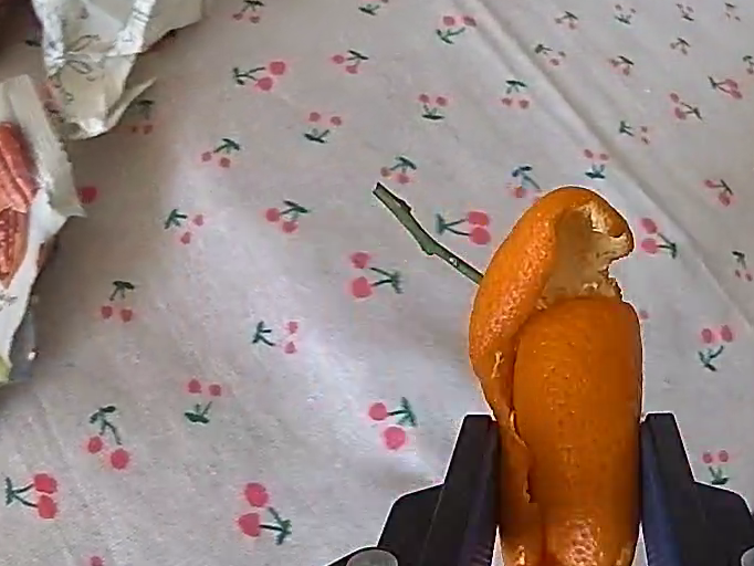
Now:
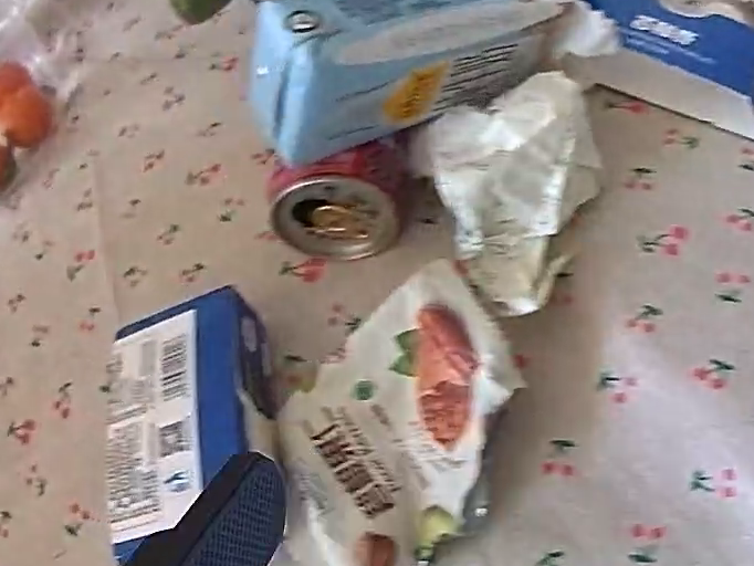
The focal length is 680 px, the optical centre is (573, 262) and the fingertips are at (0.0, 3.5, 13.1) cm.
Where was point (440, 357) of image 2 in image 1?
[6, 181]
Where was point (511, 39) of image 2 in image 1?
out of view
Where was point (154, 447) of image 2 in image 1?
out of view
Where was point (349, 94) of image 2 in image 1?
out of view
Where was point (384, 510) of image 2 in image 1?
out of view
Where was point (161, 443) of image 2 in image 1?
out of view
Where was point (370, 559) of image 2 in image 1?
out of view
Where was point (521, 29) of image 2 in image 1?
out of view
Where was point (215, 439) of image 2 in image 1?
out of view
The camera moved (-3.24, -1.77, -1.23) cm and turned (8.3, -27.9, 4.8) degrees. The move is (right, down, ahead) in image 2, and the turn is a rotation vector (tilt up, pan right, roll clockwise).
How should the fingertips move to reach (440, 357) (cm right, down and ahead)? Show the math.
In image 1: (6, 181)
Lens distortion: too large to triangulate
Depth by eye ≈ 20.9 cm
Right of the camera = (x − centre x) × depth ÷ focal length = (440 − 573) × 20.9 ÷ 680 = -4.1 cm
Down from the camera = (y − centre y) × depth ÷ focal length = (357 − 262) × 20.9 ÷ 680 = 2.9 cm
From the fingertips = (right, down, depth) − fingertips = (-4.1, 2.9, 20.9) − (0.0, 3.5, 13.1) = (-4.1, -0.6, 7.8) cm
Between the fingers? no
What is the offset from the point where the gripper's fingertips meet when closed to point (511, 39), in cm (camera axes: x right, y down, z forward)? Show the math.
In image 1: out of view, so can't triangulate
Depth by eye ≈ 23.7 cm
Right of the camera ≈ -2.2 cm
Down from the camera ≈ -8.1 cm
From the fingertips = (right, down, depth) − fingertips = (-2.2, -8.1, 23.7) − (0.0, 3.5, 13.1) = (-2.2, -11.6, 10.6) cm
Between the fingers? no
